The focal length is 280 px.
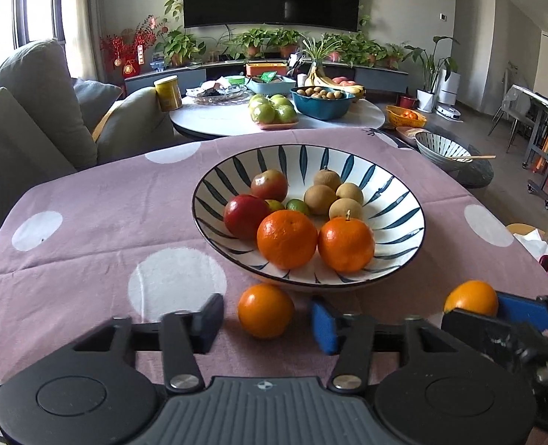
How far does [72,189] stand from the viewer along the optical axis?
0.27 meters

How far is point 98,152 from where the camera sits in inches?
22.88

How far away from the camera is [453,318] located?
0.11 metres

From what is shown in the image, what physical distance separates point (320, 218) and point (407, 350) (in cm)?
15.6

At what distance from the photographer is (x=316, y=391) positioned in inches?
2.14

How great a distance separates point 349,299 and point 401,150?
273 millimetres

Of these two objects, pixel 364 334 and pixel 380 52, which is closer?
pixel 364 334

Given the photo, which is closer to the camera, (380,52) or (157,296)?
(157,296)

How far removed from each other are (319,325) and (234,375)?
0.06 metres

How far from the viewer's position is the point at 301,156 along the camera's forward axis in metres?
0.27

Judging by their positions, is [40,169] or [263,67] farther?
[263,67]

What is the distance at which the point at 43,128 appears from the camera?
38.2 cm

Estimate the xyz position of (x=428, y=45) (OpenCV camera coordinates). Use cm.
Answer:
(175.9, -202.3, 230.6)

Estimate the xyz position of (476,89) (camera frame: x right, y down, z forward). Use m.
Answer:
(2.986, -1.994, 2.924)

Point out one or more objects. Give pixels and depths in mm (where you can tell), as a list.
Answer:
- yellow tin [168,92]: 836 mm
- blue dish [321,101]: 721 mm
- round white table [227,115]: 779 mm
- grey sofa [23,110]
- tablecloth [90,224]: 219 mm
- striped bowl [399,195]: 222 mm

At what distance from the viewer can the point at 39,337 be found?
0.418 feet

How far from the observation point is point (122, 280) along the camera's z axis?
0.572 feet

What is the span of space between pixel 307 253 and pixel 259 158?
0.13 metres
